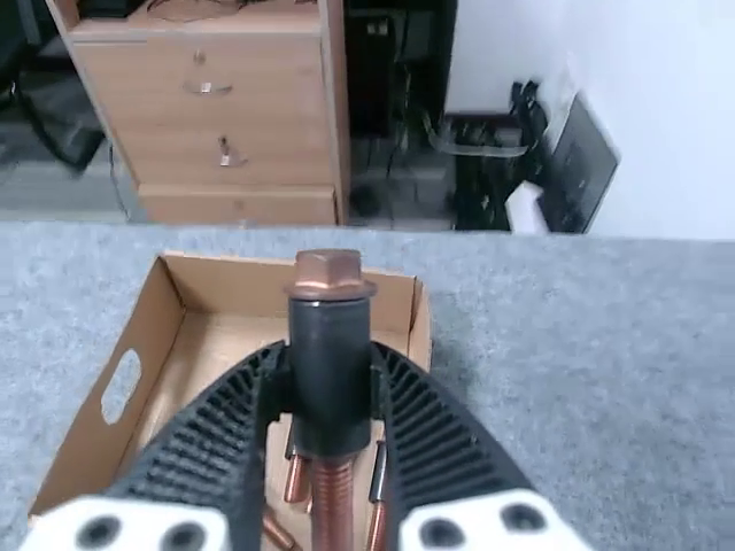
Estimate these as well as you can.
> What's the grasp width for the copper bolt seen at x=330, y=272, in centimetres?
1.6 centimetres
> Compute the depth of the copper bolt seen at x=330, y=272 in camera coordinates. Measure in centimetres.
11.8 centimetres
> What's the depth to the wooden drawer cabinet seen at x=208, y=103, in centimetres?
100.2 centimetres
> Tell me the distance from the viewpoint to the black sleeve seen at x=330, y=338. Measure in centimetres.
11.8 centimetres
